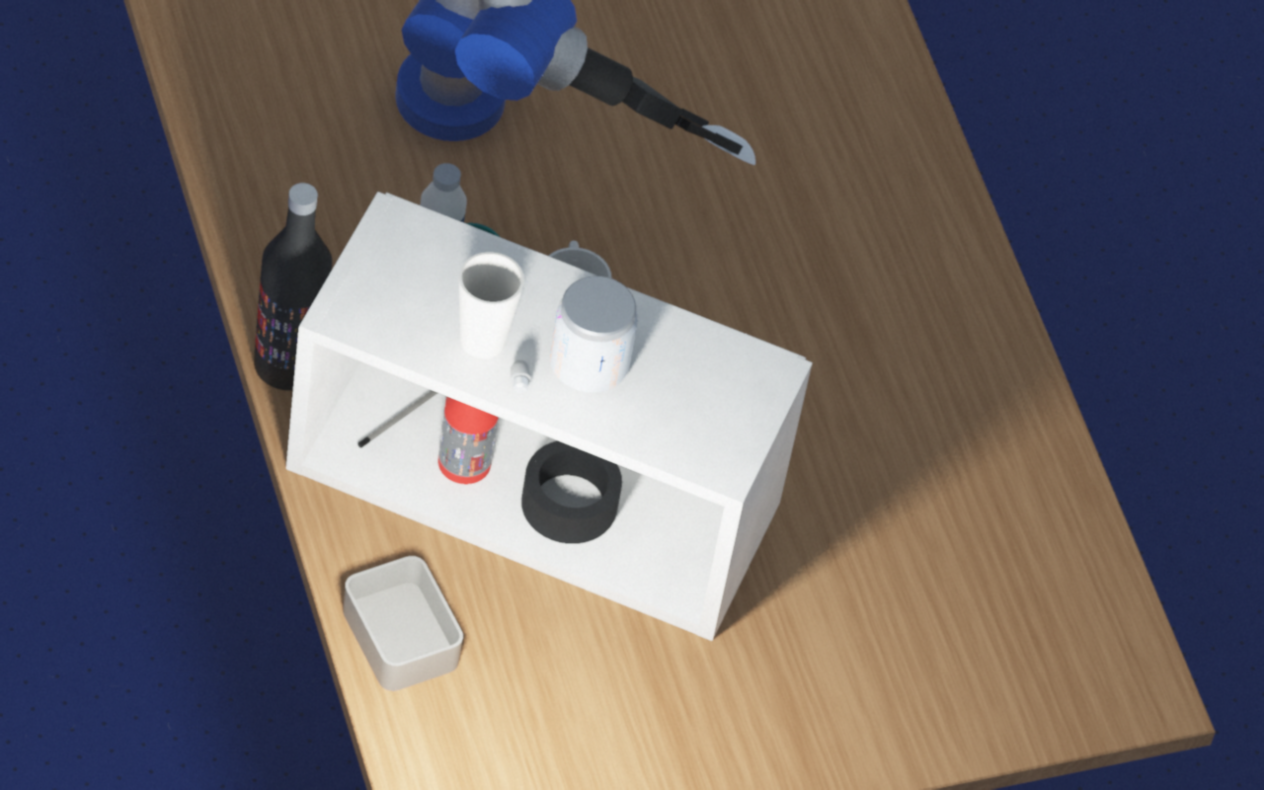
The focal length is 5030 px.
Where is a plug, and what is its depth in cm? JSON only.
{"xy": [519, 375], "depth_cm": 524.9}
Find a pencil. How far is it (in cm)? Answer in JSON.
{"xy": [396, 419], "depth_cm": 550.9}
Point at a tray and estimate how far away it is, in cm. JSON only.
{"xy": [402, 623], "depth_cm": 537.8}
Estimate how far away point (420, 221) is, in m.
5.376
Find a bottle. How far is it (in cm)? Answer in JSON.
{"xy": [288, 288], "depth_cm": 539.9}
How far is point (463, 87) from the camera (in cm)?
574.1
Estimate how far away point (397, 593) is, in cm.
539.9
